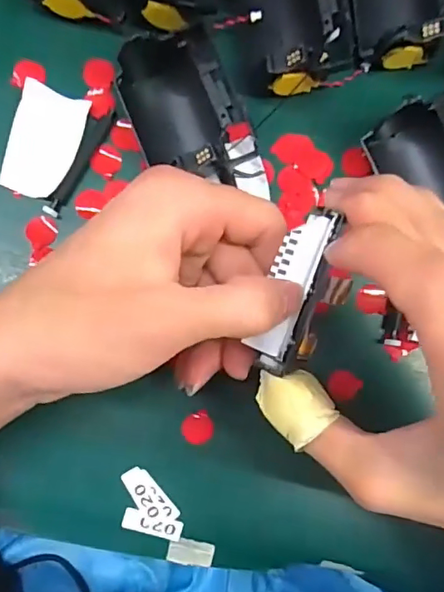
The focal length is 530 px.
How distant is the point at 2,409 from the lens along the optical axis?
197 mm

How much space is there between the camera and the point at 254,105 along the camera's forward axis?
286mm

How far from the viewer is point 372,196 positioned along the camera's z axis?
0.19m

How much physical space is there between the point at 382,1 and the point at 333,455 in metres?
0.23

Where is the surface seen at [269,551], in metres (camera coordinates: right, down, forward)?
(0.025, 0.135, 0.271)

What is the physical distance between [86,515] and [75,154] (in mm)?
185

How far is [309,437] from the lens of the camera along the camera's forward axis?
20.2 cm

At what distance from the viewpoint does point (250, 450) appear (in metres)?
0.27

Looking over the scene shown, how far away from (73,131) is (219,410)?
0.16 metres

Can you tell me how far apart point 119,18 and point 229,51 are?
0.197 feet

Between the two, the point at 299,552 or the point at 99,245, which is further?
the point at 299,552

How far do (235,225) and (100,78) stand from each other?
139mm

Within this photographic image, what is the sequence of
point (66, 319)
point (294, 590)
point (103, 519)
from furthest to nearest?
1. point (294, 590)
2. point (103, 519)
3. point (66, 319)

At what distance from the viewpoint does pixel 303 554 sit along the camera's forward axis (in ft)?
0.89

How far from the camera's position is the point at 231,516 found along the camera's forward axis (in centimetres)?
26.9

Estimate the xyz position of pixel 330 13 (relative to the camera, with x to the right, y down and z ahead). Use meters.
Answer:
(0.053, -0.137, 0.265)

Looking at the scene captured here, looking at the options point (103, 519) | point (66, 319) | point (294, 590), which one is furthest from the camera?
point (294, 590)

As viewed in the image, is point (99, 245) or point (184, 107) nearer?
point (99, 245)

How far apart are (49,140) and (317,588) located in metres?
0.38

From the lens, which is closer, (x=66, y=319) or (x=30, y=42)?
(x=66, y=319)

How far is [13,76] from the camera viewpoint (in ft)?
0.92

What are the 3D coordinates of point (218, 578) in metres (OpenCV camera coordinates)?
(-0.003, 0.222, 0.402)

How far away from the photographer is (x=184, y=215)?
186mm
